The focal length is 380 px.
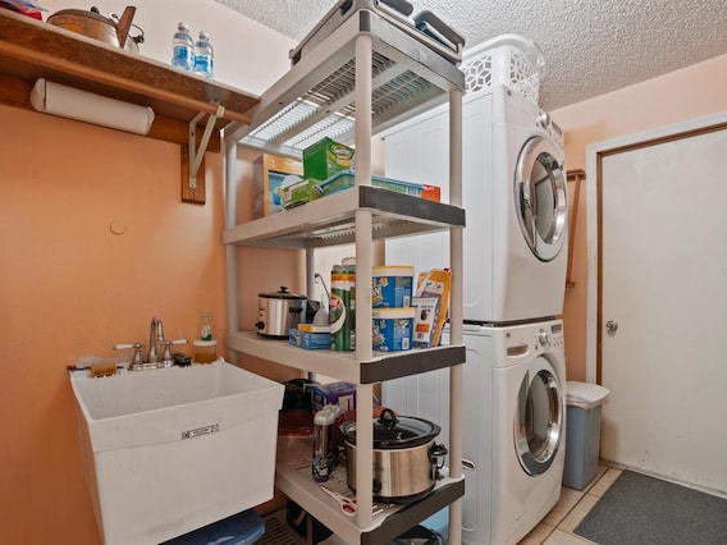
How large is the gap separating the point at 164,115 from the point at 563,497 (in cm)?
264

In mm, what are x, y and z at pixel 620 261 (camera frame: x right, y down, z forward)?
(1678, -71, 2514)

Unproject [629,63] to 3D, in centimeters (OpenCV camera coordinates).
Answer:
(154, -121, 223)

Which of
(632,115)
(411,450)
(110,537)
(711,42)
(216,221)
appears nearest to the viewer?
(110,537)

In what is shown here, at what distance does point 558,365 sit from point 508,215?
2.77 feet

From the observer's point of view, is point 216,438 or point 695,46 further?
point 695,46

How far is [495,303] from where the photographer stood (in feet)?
5.09

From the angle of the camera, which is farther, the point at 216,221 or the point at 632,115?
the point at 632,115

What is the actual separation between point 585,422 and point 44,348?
2.50 m

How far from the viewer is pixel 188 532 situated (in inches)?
40.4

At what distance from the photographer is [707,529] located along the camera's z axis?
1.80 m

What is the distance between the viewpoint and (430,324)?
3.94ft

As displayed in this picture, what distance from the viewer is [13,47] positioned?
98 cm

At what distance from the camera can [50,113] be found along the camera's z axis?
3.98 ft

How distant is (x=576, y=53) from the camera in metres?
2.12

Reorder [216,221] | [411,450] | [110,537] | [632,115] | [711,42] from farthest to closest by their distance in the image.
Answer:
1. [632,115]
2. [711,42]
3. [216,221]
4. [411,450]
5. [110,537]

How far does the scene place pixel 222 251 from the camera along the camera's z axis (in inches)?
64.7

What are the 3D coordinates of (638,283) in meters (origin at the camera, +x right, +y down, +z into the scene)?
(1.74, 0.07, 2.44)

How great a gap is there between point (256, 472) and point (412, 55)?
1.24m

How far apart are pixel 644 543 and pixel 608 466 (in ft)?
2.91

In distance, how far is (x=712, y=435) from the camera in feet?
7.12

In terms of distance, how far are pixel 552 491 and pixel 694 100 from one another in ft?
7.66

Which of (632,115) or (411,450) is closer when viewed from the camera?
(411,450)
